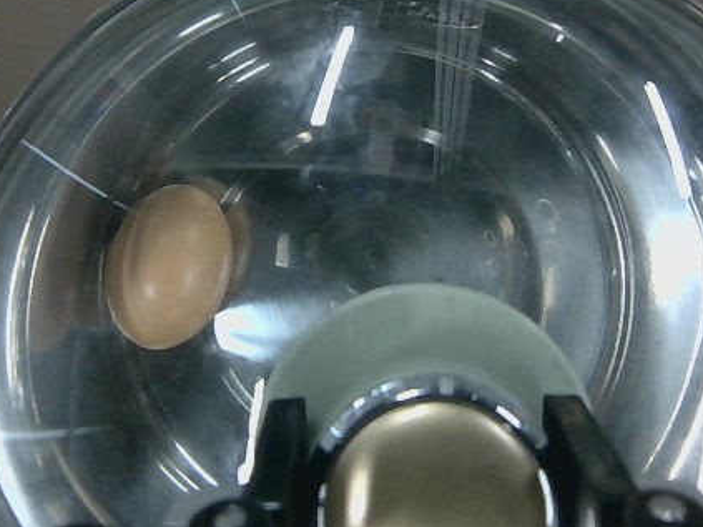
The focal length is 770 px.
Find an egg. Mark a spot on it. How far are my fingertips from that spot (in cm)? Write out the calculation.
Where the fingertips would meet: pixel (422, 439), depth ≈ 16.0 cm
Egg: pixel (168, 261), depth ≈ 26.5 cm
Ahead = object depth - fingertip depth = 26.5 - 16.0 = 10.5 cm
Right of the fingertips ≈ -7.9 cm
Down from the fingertips ≈ -2.3 cm
Total distance = √(ahead² + right² + down²) = √(10.5² + (-7.9)² + (-2.3)²) = 13.3 cm
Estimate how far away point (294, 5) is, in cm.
22.6
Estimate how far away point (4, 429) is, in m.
0.212
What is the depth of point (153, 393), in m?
0.294
